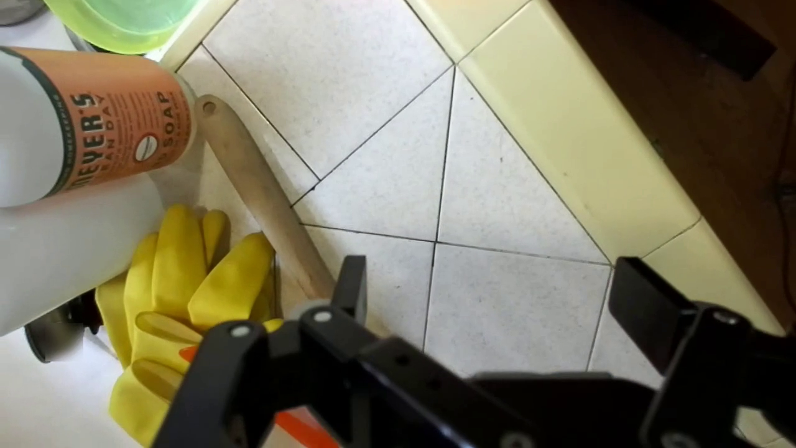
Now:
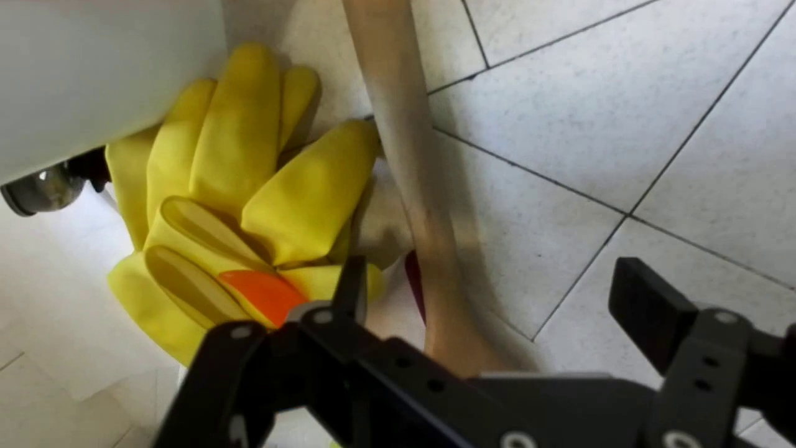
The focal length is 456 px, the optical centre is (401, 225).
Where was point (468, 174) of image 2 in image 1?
[334, 247]
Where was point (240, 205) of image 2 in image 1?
[186, 304]
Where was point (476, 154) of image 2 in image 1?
[333, 233]
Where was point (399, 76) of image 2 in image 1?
[266, 199]
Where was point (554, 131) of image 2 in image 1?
[370, 205]
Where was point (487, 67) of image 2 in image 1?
[319, 180]
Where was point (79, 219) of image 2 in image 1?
[82, 369]
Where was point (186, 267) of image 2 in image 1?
[164, 371]
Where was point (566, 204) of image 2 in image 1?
[398, 246]
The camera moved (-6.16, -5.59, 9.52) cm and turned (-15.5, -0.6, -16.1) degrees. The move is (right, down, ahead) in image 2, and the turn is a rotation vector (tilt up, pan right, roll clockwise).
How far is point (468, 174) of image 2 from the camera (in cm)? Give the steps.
Match in image 1: (334, 247)
Lens distortion: small
Without the rotation = (334, 247) rotated by (15.5, 0.6, 16.1) degrees = (351, 104)
Shift in x = 351 - 468 = -117 px
Pixels from centre = 351 - 401 = -50 px
Depth = (focal length * move right - pixels from centre * move ahead) / shift = (456 * (-6.16) - (-50) * 9.52) / (-117) = (-2808.96 - (-476)) / (-117) = -2332.96 / (-117) = 19.9 cm
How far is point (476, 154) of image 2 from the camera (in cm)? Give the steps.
Match in image 1: (333, 233)
Lens distortion: small
Without the rotation = (333, 233) rotated by (15.5, 0.6, 16.1) degrees = (354, 89)
Shift in x = 354 - 476 = -122 px
Pixels from centre = 354 - 401 = -47 px
Depth = (focal length * move right - pixels from centre * move ahead) / shift = (456 * (-6.16) - (-47) * 9.52) / (-122) = (-2808.96 - (-447.44)) / (-122) = -2361.52 / (-122) = 19.4 cm
